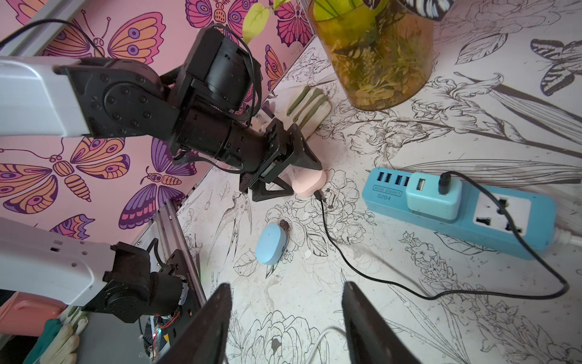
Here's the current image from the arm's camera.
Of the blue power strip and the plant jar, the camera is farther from the plant jar.
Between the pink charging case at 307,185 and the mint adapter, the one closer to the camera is the mint adapter.
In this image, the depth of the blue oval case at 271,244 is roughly 314mm.
